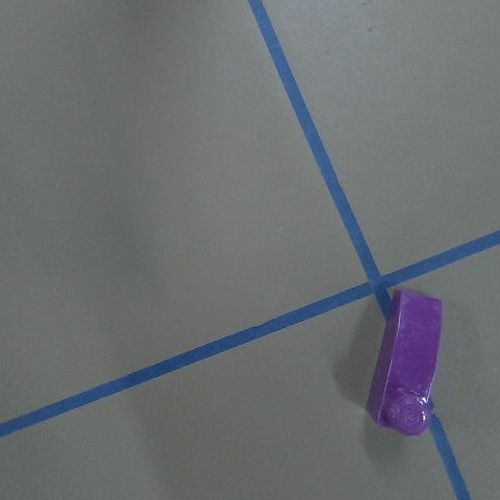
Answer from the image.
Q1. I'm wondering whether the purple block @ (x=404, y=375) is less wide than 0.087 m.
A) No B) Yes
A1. B

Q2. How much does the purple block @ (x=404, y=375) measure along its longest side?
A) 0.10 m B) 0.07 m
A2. A

